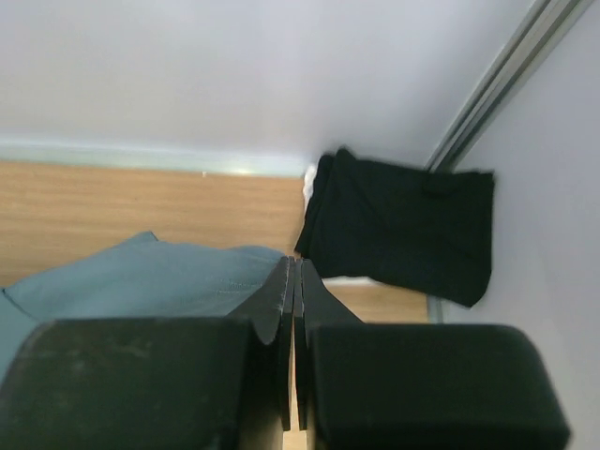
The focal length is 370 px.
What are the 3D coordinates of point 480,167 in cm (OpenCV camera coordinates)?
(23.7, -7.6, 48.3)

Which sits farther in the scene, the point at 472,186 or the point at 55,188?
the point at 55,188

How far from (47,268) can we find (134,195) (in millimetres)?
151

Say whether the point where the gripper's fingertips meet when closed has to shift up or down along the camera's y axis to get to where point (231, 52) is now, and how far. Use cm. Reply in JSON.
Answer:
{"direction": "up", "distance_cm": 21.3}

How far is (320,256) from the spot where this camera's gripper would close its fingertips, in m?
0.308

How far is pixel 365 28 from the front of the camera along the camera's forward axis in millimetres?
381

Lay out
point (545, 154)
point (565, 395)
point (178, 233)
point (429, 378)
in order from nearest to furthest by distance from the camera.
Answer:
point (429, 378) < point (565, 395) < point (545, 154) < point (178, 233)

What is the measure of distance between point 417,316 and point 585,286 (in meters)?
0.222

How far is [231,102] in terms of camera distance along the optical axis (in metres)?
0.483

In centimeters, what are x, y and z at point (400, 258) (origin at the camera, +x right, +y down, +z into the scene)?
(12.4, 4.2, 45.9)

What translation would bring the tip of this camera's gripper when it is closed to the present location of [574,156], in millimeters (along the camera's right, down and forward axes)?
(251, -80, 181)

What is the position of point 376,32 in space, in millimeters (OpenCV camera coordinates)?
(79, -203, 384)

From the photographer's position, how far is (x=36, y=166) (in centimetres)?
55.8

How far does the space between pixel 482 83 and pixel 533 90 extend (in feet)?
0.204

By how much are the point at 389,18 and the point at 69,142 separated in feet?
1.627

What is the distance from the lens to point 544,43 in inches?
14.14

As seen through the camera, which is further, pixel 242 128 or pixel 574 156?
pixel 242 128

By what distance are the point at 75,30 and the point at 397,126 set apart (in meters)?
0.405

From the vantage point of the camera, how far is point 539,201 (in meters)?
0.371

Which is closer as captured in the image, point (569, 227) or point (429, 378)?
point (429, 378)

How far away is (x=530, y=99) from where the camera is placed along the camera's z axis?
39.2 centimetres

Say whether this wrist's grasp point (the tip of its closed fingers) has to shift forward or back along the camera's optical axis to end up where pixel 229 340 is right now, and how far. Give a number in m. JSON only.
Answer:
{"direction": "back", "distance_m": 0.114}

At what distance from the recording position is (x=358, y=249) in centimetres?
45.7

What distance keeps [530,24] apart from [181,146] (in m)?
0.470

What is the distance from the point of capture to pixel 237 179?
572 mm

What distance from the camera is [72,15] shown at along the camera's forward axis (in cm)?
37.6

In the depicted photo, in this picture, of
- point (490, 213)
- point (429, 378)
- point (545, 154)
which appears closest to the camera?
point (429, 378)
